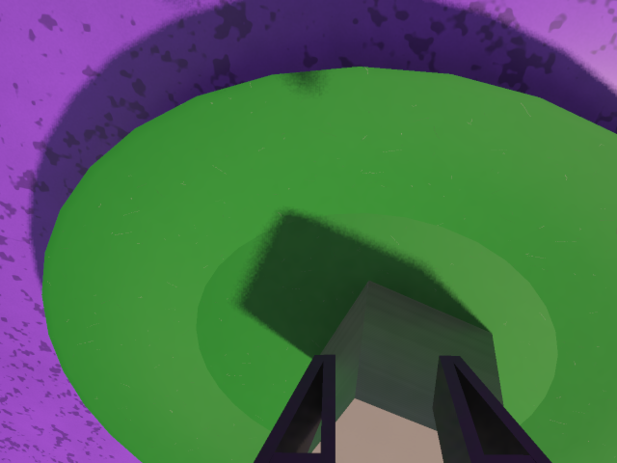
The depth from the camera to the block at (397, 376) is 16 cm.
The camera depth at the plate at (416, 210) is 16 cm.
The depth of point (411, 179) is 15 cm.
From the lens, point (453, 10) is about 13 cm away.
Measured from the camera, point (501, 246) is 17 cm away.
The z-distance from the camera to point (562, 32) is 13 cm.
